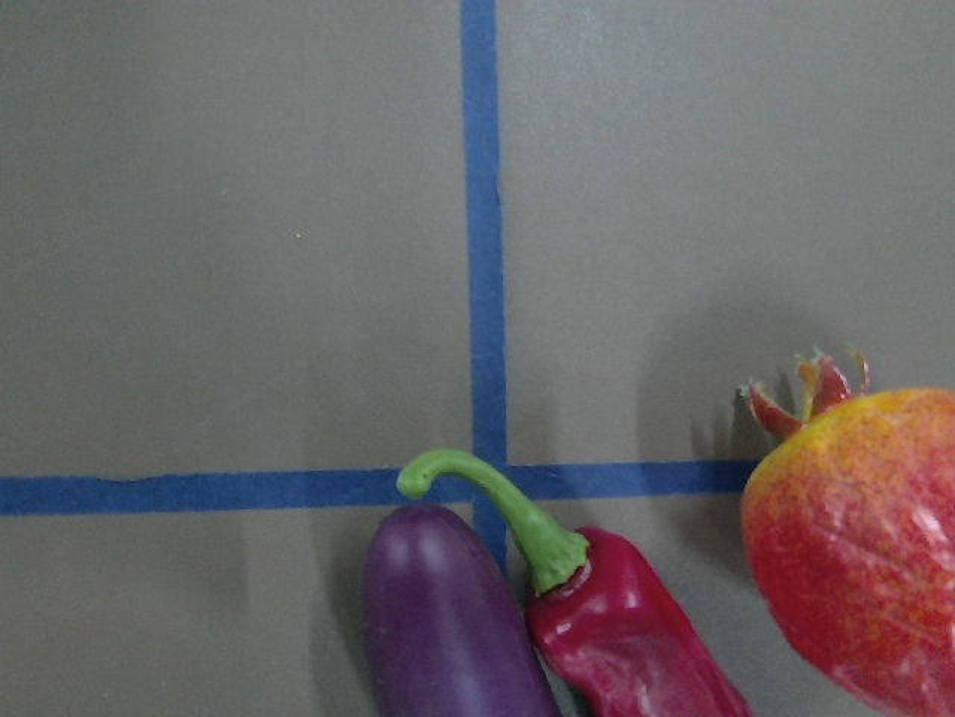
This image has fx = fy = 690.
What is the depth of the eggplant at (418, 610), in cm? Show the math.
True size ≈ 3.7 cm
Edges: (363, 610), (518, 610)
Size in pixels = 518 - 363 = 155 px
Distance from the camera = focal length × true size / size in pixels = 690 × 3.7 / 155 = 16.5 cm
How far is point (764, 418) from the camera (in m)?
0.20
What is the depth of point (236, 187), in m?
0.18
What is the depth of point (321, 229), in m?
0.19
